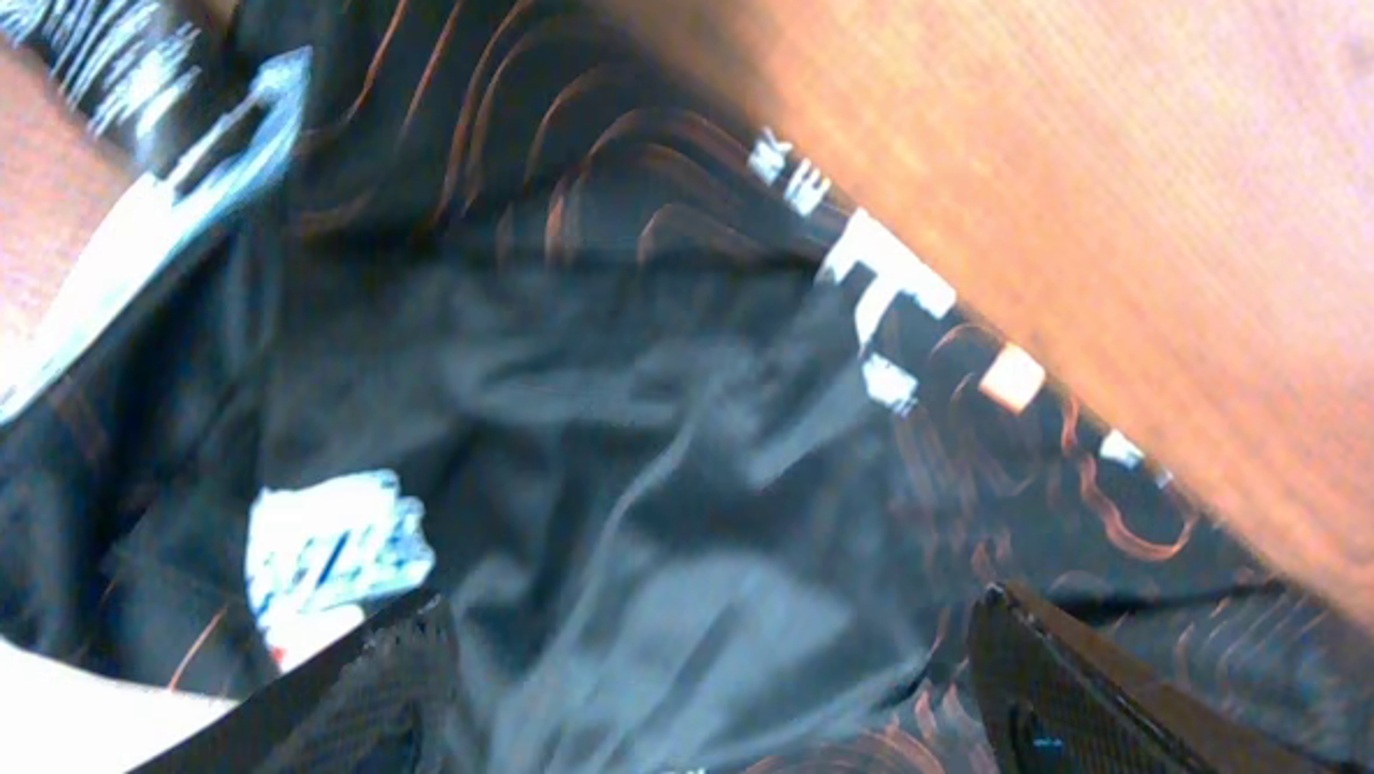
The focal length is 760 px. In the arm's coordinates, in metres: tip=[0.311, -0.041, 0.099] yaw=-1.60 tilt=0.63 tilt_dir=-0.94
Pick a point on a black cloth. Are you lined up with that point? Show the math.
Black cloth: at (515, 314)
Where the gripper would land if it went straight down: (489, 456)
Offset right in the picture ≈ 0.007 m
Offset up in the picture ≈ 0.036 m
Picture right, in the arm's axes = (cos(yaw), sin(yaw)) = (cos(-1.60), sin(-1.60)) = (-0.029, -1.000)
Picture up, in the arm's axes = (-sin(yaw), cos(yaw)) = (1.000, -0.029)
Move = offset right * picture right + offset up * picture up = 0.007 * (-0.029, -1.000) + 0.036 * (1.000, -0.029) = (0.036, -0.008) m
Goal = tip + move = (0.311, -0.041) + (0.036, -0.008) = (0.347, -0.049) m
Distance to move = sqrt(0.036^2 + (-0.008)^2) = 0.037 m
Lined up (within 0.02 m)? 0.037 >= 0.02, so no
